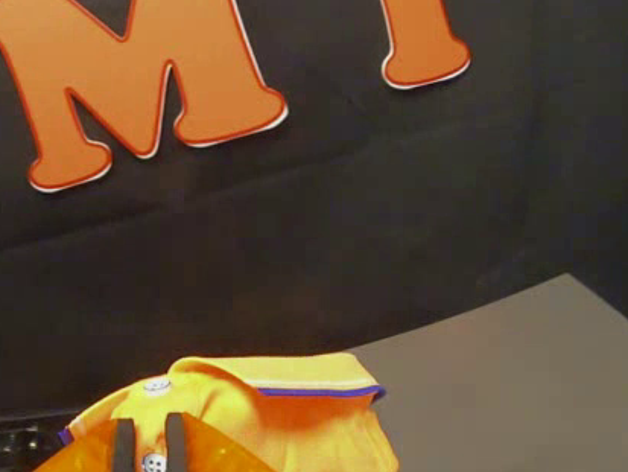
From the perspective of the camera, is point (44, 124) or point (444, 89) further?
point (444, 89)

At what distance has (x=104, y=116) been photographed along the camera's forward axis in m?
0.597

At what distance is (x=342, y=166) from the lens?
28.55 inches

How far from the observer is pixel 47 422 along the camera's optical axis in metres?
0.392

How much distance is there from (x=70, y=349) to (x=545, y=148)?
0.927 meters

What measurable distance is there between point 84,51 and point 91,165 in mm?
184

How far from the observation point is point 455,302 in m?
0.880

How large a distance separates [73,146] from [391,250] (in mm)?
523

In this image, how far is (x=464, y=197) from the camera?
807mm

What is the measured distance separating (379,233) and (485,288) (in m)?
0.280

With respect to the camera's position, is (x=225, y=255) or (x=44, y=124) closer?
(x=44, y=124)

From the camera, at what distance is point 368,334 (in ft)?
2.789

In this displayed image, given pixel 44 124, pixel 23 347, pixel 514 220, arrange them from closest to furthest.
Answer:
1. pixel 44 124
2. pixel 23 347
3. pixel 514 220

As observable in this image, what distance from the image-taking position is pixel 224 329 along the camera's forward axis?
77.1 centimetres

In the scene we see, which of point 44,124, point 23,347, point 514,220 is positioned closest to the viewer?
point 44,124

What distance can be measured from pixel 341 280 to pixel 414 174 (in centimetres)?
22.4

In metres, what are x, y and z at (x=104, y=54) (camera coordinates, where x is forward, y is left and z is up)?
(0.567, 0.266, 0.281)

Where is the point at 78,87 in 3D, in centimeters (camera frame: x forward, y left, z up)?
(57.3, 30.6, 23.1)

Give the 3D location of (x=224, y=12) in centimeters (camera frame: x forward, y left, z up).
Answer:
(59.5, 10.2, 34.5)

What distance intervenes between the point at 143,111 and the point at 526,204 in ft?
2.265

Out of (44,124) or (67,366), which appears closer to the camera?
(44,124)

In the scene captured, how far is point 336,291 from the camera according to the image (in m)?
0.800

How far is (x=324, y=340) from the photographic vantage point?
2.719 feet
